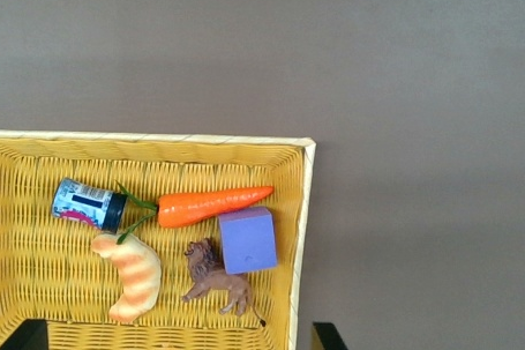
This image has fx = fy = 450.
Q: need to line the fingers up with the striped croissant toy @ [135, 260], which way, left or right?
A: Left
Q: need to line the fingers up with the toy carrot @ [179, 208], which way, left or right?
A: Left
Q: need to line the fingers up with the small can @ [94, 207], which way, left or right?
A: Left
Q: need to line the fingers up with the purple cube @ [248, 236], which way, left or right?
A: Right
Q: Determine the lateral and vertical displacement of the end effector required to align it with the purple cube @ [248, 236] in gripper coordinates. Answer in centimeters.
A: Right 5.3 centimeters and down 5.5 centimeters
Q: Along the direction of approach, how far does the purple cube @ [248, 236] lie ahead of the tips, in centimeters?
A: 33.7 centimeters
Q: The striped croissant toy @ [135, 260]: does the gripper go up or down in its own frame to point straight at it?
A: Down
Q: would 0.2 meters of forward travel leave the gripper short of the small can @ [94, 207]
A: Yes
